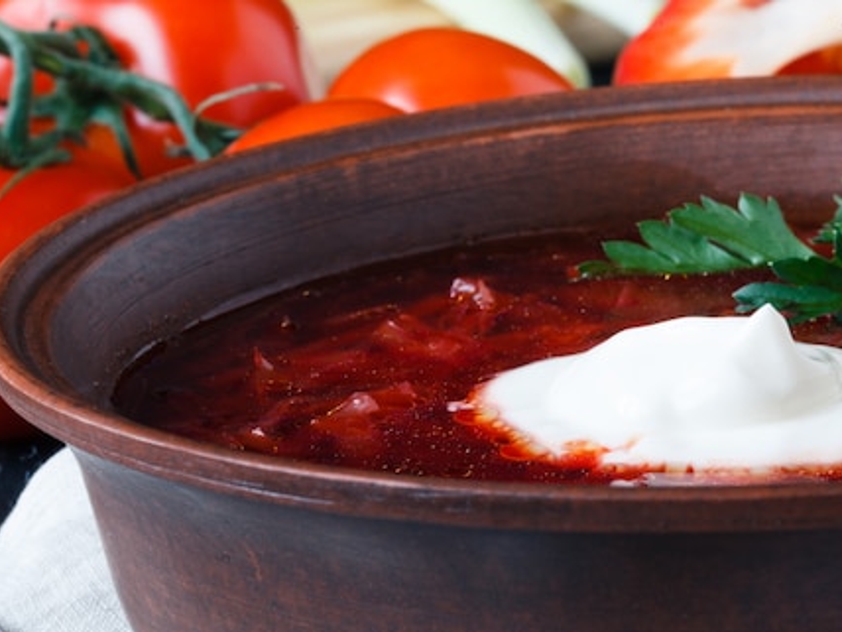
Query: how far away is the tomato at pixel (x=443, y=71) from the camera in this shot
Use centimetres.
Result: 68.8
